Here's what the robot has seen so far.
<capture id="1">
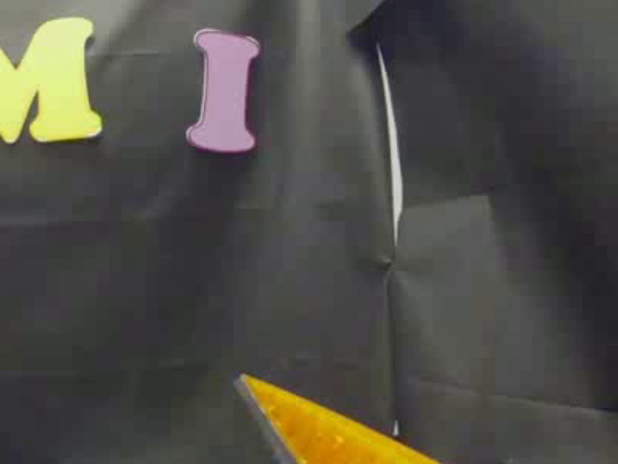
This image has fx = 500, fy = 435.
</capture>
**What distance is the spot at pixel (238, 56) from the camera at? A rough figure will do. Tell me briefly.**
Depth: 104 cm.

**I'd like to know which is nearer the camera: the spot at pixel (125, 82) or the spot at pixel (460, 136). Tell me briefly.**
The spot at pixel (460, 136).

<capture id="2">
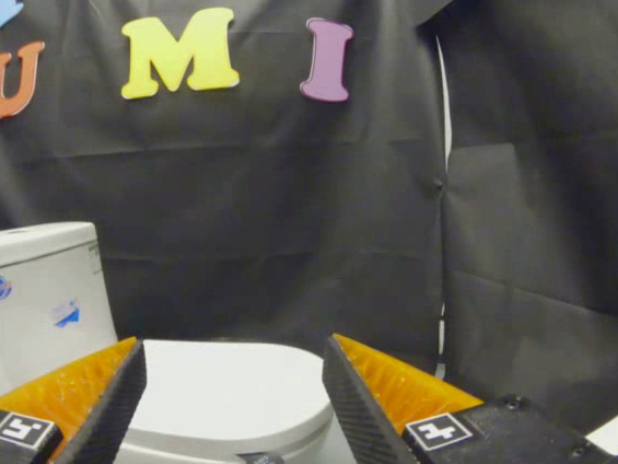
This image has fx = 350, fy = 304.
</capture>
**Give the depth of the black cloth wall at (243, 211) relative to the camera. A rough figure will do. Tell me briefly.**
108 cm from the camera.

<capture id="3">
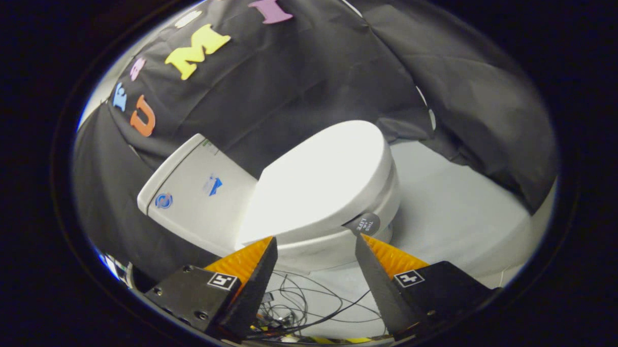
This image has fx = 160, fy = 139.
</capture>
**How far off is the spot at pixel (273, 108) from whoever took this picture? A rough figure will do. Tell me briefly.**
The depth is 86 cm.

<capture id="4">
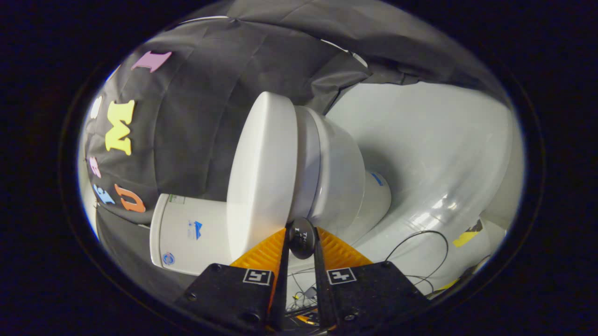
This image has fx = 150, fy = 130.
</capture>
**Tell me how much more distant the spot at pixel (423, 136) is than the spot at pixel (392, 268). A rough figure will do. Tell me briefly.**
Something like 32 cm.

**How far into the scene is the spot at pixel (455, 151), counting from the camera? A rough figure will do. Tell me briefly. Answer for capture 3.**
Around 56 cm.

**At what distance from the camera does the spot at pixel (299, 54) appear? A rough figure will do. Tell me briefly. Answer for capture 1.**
I'd estimate 106 cm.

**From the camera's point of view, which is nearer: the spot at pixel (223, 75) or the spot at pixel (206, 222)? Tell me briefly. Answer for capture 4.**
Going with the spot at pixel (206, 222).

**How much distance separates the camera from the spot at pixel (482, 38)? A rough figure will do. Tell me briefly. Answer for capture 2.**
Estimated at 68 cm.

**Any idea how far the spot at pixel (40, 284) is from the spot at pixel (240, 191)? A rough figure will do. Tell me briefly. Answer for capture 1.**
It's about 50 cm.

